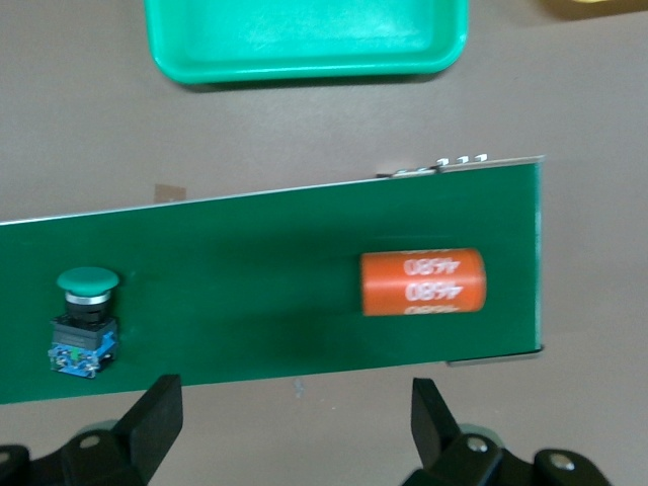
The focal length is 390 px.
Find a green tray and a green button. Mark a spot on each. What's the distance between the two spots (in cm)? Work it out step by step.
Green tray: at (204, 41), depth ≈ 33.1 cm
Green button: at (84, 280), depth ≈ 29.4 cm
Offset across the image ≈ 21.6 cm
Depth offset = 33.1 - 29.4 = 3.7 cm
Straight-line distance = sqrt(offset across the image^2 + depth offset^2) = sqrt(21.6^2 + 3.7^2) = 21.9 cm
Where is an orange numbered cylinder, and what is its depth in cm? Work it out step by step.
Location: (428, 280)
Edges: (361, 285), (485, 279)
Apparent span = sqrt((485 - 361)^2 + (285 - 279)^2) = 124 px
Real span ≈ 8.5 cm
Distance from the camera = focal length * real span / apparent span = 390 * 8.5 / 124 = 26.7 cm
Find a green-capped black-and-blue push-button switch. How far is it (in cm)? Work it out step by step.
Location: (84, 341)
Edges: (81, 376), (88, 267)
Apparent span = sqrt((88 - 81)^2 + (376 - 267)^2) = 109 px
Real span ≈ 8.5 cm
Distance from the camera = focal length * real span / apparent span = 390 * 8.5 / 109 = 30.4 cm
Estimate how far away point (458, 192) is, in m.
0.290
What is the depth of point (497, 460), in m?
0.098
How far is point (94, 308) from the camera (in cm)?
29.5
